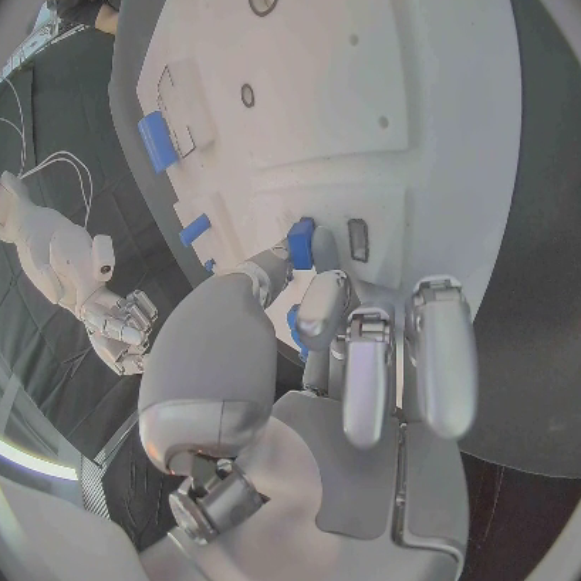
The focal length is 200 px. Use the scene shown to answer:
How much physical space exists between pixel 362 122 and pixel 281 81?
0.048 metres

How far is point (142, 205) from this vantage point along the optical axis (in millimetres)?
817

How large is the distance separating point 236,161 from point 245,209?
4.0cm

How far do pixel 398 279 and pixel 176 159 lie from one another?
26.7 cm

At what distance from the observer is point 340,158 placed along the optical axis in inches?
3.69

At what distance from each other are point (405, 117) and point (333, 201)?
0.181ft

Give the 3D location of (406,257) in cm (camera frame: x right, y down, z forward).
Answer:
(6.8, -1.5, 10.1)

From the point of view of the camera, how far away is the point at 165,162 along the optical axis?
19.1 centimetres

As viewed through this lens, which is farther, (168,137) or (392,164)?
(168,137)

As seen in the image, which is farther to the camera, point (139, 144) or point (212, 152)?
point (139, 144)

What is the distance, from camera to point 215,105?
0.388 feet

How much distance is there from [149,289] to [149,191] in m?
0.767

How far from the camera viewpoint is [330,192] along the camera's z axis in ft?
0.342

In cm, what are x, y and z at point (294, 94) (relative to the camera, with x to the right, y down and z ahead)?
(0.2, -8.1, 8.0)

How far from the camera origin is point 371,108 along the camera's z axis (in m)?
0.064

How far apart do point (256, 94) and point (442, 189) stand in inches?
4.34

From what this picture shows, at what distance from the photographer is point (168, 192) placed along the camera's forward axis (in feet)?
1.001

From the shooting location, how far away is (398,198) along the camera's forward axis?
0.081 meters

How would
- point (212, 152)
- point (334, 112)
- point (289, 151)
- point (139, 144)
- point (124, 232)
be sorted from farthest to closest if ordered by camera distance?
point (124, 232)
point (139, 144)
point (212, 152)
point (289, 151)
point (334, 112)

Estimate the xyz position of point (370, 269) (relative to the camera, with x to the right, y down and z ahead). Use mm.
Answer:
(50, -11, 116)

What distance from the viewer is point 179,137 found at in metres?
0.145

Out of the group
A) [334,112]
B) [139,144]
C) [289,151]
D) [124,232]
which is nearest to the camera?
[334,112]

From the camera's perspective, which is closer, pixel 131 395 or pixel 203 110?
pixel 203 110
